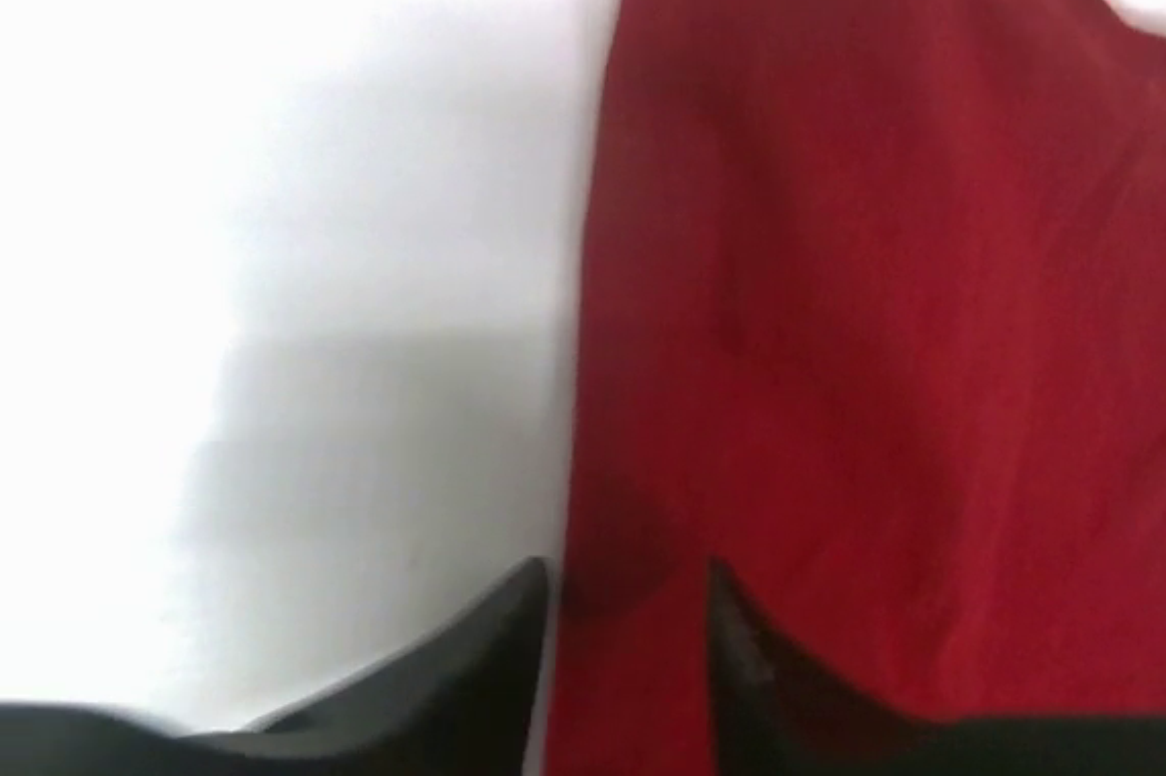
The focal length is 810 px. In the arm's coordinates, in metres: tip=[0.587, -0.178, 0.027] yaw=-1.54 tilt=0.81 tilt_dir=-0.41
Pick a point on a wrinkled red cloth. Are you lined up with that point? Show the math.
Wrinkled red cloth: at (946, 270)
Going straight down, the gripper lands at: (620, 570)
Gap right in the picture ≈ 0.064 m
Gap up in the picture ≈ 0.056 m
Picture right, in the arm's axes = (cos(yaw), sin(yaw)) = (cos(-1.54), sin(-1.54)) = (0.031, -1.000)
Picture up, in the arm's axes = (-sin(yaw), cos(yaw)) = (1.000, 0.031)
Move = gap right × picture right + gap up × picture up = 0.064 × (0.031, -1.000) + 0.056 × (1.000, 0.031) = (0.058, -0.062) m
Target = tip + move = (0.587, -0.178) + (0.058, -0.062) = (0.645, -0.240) m
Distance to move = √(0.058² + (-0.062)²) = 0.085 m
Lined up (within 0.02 m)? 0.085 ≥ 0.02, so no
